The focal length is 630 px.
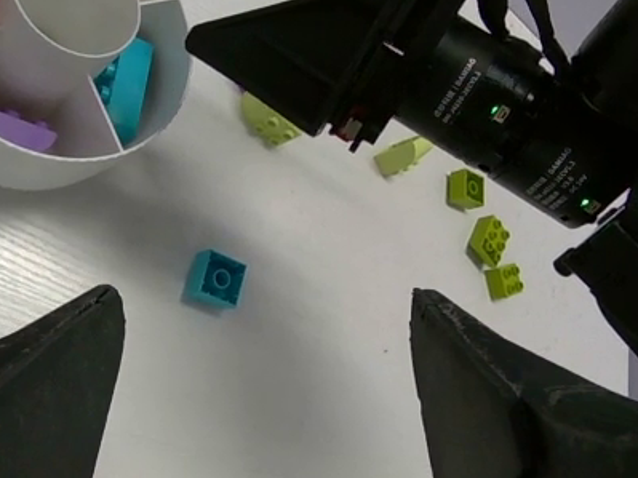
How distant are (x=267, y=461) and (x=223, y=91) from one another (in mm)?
278

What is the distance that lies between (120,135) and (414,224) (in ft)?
1.072

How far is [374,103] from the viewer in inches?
11.14

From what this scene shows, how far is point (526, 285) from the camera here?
71.6 cm

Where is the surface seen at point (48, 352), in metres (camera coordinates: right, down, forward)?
(-0.045, 0.019, 0.101)

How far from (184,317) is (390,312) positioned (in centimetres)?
20.6

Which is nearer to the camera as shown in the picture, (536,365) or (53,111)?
(536,365)

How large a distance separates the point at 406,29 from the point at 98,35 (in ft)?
0.546

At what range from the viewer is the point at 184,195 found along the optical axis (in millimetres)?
444

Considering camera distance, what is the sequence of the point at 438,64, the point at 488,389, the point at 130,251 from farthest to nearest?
the point at 130,251, the point at 438,64, the point at 488,389

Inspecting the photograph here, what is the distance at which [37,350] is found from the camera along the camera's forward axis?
0.099 m

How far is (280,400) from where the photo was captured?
46.9 cm

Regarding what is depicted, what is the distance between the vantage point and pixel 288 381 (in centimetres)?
47.7

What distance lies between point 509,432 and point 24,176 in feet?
1.005

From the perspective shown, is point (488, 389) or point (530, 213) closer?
point (488, 389)

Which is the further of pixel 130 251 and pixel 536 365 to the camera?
pixel 130 251

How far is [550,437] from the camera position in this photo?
0.070 metres

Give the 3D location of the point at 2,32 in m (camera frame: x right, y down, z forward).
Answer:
(-0.147, -0.096, 0.282)

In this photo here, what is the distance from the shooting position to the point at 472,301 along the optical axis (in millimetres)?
645

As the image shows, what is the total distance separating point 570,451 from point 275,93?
0.244 m

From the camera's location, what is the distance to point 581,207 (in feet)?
0.956

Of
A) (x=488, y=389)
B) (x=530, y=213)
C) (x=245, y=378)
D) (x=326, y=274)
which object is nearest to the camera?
(x=488, y=389)

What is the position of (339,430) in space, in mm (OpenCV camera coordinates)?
(16, 152, 501)
